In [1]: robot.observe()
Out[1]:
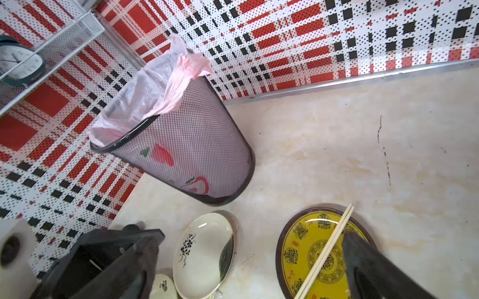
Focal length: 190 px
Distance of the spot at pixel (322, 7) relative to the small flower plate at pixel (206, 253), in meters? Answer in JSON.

{"estimate_m": 0.565}

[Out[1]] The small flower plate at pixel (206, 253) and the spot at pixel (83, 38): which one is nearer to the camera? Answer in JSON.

{"estimate": "small flower plate at pixel (206, 253)"}

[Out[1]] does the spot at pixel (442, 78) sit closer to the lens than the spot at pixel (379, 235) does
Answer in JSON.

{"estimate": false}

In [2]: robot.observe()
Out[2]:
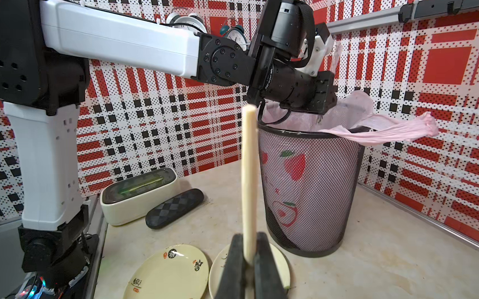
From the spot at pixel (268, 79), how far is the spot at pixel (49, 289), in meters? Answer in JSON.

{"estimate_m": 0.529}

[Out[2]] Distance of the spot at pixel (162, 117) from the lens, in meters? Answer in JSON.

{"estimate_m": 0.695}

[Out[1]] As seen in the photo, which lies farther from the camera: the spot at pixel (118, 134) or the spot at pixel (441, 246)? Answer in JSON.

{"estimate": "spot at pixel (118, 134)"}

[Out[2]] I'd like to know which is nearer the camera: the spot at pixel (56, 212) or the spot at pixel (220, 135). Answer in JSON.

{"estimate": "spot at pixel (56, 212)"}

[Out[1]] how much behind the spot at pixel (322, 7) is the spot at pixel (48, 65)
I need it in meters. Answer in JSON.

{"estimate_m": 0.123}

